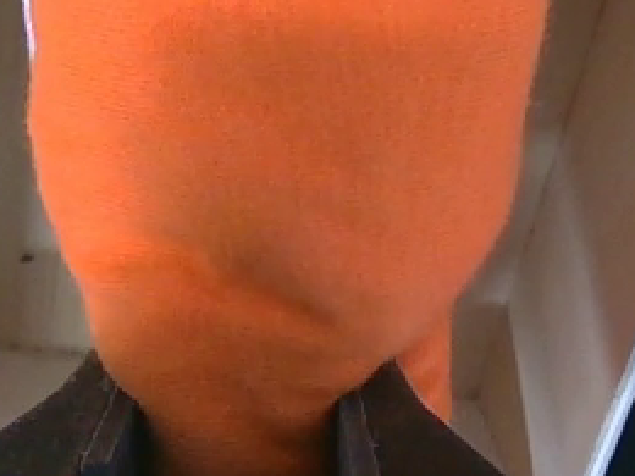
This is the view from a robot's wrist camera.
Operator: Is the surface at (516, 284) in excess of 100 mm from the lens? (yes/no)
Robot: yes
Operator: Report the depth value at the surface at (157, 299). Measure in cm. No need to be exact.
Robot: roughly 10 cm
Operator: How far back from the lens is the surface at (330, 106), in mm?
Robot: roughly 96 mm
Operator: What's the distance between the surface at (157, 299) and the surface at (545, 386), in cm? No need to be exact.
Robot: roughly 10 cm
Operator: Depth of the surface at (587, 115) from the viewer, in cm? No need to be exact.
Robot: roughly 18 cm
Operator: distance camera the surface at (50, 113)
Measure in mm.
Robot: roughly 99 mm
